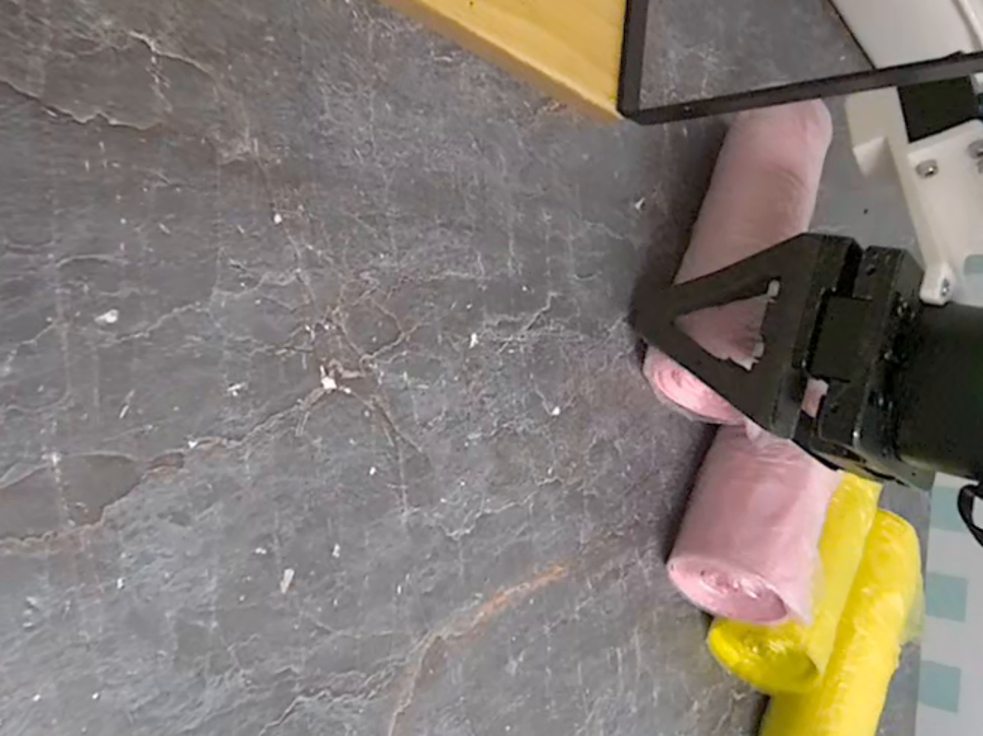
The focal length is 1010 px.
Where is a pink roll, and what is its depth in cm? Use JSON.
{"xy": [747, 548], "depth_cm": 40.3}
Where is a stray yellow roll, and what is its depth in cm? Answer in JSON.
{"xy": [818, 730], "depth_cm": 46.3}
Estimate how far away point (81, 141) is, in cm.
24.1
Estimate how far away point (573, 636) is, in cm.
38.1
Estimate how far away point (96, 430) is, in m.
0.244
